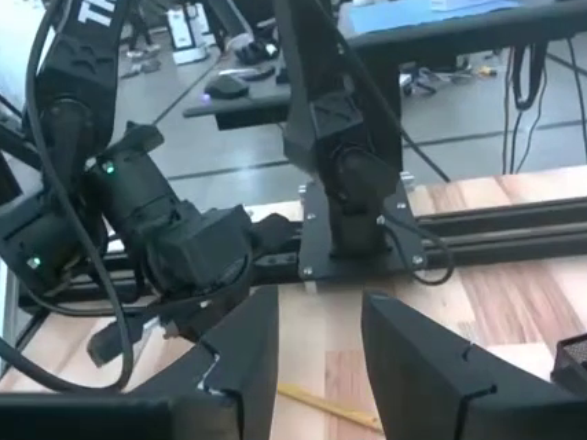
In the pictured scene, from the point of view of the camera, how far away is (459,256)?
0.45 metres

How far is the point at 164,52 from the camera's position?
512.7cm

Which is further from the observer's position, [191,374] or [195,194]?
[195,194]

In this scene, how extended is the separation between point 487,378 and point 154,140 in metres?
0.32

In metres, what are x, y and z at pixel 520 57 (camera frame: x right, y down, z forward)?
(0.600, -0.431, 1.203)

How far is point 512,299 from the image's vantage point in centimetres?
40.1

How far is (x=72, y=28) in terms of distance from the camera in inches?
11.35

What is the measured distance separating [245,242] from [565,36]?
746 millimetres

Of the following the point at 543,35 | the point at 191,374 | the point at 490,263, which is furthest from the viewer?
the point at 543,35

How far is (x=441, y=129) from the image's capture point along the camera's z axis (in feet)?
9.40

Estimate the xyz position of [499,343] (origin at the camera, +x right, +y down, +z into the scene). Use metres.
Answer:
(0.166, 0.099, 0.362)

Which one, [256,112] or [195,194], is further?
[195,194]

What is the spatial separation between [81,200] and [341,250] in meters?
0.25

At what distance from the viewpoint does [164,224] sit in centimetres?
32.4

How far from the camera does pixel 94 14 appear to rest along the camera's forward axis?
29.2 cm

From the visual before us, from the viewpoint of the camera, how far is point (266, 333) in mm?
79

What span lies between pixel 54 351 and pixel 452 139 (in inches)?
103.75

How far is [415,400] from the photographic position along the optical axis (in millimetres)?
75

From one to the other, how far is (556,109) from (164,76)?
148.68 inches

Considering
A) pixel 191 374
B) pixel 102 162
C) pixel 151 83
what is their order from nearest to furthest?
pixel 191 374 < pixel 102 162 < pixel 151 83

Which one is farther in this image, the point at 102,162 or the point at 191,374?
the point at 102,162

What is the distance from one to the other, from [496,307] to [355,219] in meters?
0.15

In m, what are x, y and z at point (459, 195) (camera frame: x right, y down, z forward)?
(0.206, -0.030, 0.562)
